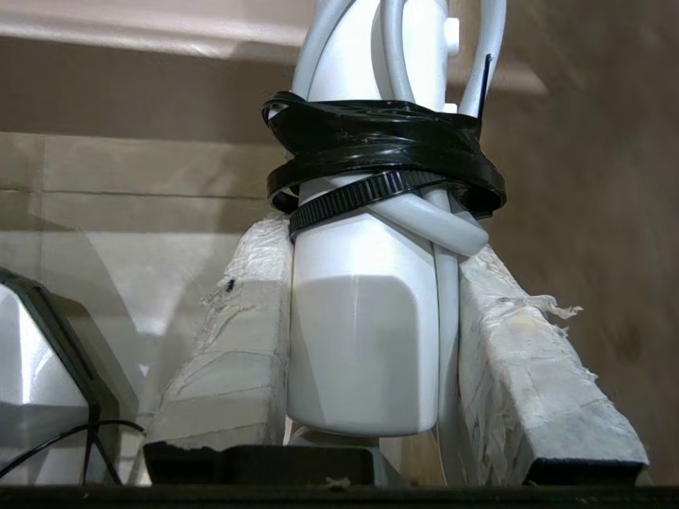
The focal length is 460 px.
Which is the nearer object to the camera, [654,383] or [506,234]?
[654,383]

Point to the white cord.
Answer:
[434,226]

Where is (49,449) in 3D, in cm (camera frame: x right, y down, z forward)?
(-29.7, 20.0, 45.4)

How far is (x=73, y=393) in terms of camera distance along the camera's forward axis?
1.580 feet

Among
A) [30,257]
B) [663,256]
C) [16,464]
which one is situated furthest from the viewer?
[30,257]

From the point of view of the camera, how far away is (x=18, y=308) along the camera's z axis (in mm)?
453

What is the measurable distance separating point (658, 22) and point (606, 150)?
91 mm

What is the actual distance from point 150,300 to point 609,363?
0.609m

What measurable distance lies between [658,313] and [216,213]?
0.595 metres

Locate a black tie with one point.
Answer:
(380, 158)

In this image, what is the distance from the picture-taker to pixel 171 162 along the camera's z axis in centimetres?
71.2

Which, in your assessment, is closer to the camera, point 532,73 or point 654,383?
point 654,383

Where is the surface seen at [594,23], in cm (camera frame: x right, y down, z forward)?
(20.6, -18.7, 36.9)

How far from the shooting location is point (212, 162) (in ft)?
2.392

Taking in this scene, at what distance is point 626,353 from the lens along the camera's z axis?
347 mm

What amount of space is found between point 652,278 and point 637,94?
0.135 metres

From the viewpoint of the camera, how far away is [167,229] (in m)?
0.706

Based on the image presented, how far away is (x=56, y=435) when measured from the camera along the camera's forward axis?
1.503 ft

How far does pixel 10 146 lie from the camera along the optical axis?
0.652 metres

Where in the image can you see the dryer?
(362, 331)
